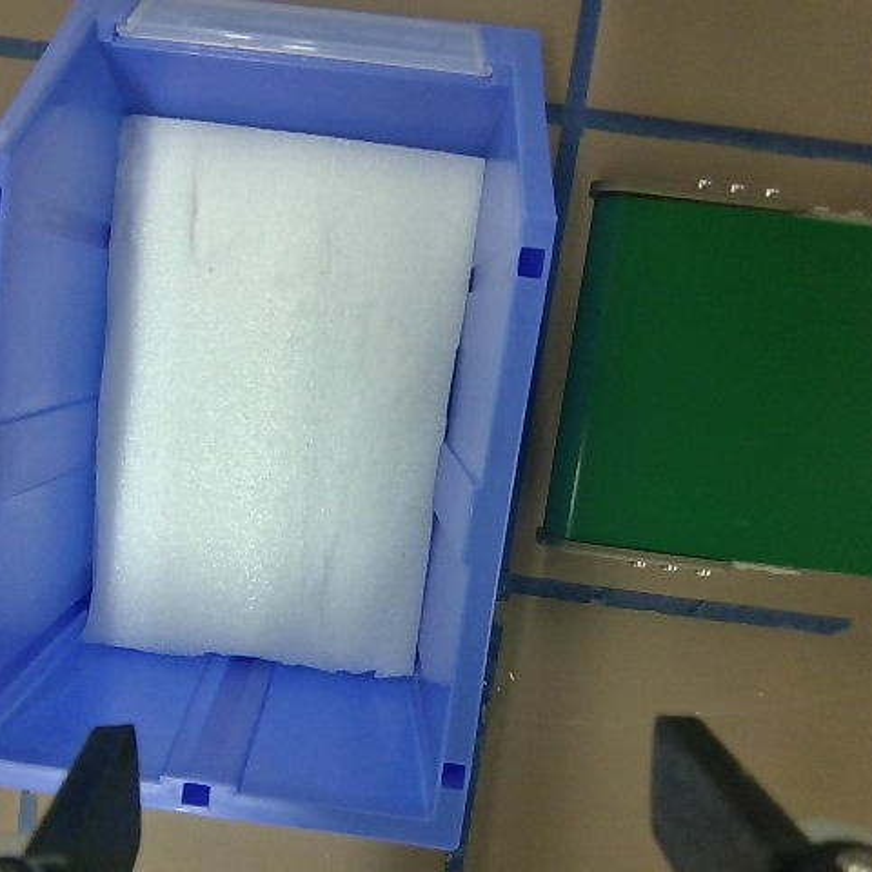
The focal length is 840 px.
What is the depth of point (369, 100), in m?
0.371
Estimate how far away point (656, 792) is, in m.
0.144
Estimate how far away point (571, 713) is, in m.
0.456
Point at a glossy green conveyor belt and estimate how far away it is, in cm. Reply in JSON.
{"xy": [731, 416], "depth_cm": 36.7}
